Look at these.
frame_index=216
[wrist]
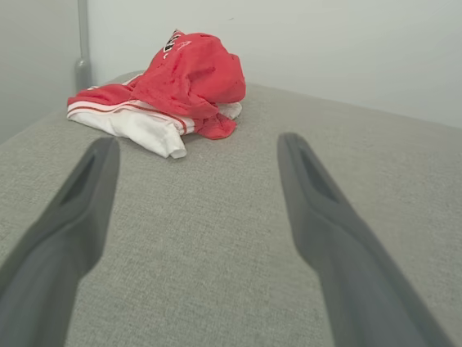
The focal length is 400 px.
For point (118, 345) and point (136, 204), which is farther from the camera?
point (136, 204)
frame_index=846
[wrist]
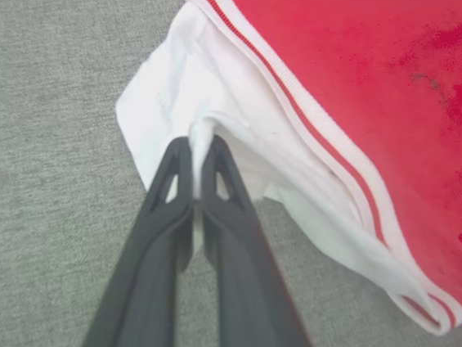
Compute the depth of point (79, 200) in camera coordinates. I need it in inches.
5.9 inches
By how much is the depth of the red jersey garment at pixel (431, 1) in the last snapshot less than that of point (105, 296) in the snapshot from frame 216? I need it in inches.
2.8 inches
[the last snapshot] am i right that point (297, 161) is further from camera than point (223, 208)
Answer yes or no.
yes
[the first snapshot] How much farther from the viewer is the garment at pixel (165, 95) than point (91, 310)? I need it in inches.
5.0 inches
